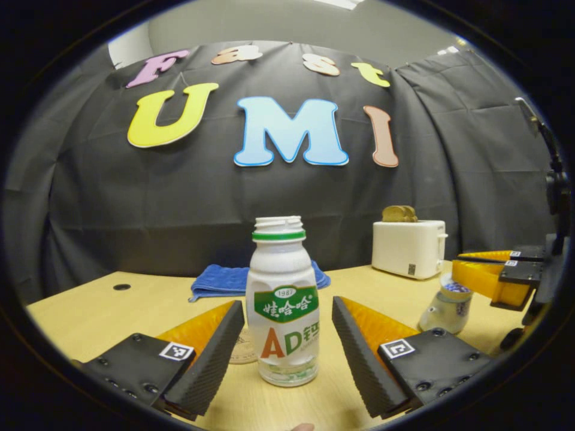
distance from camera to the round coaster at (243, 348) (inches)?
8.0 inches
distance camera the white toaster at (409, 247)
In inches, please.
16.1 inches
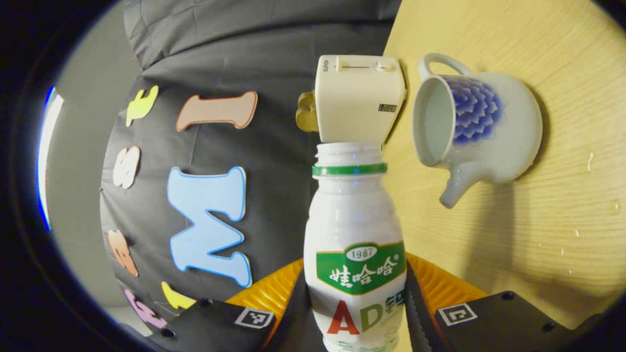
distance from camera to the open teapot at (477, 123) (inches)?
2.6 inches
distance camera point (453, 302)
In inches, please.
2.6 inches
